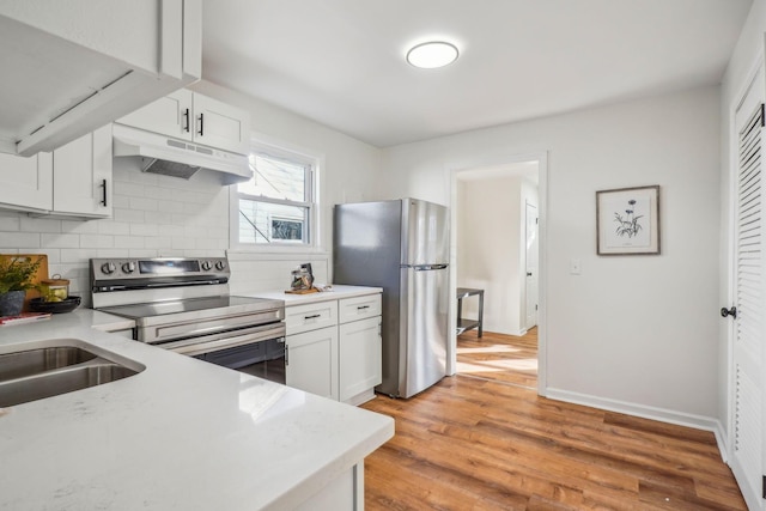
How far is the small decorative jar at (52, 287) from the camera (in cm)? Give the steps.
Edges: (39, 289), (69, 289)
True span ≈ 14.2 cm
Span in the image = 69 - 39 = 30 px
Focal length ≈ 380 px
Depth = focal length × true span / span in the image = 380 × 14.2 / 30 = 179.9 cm
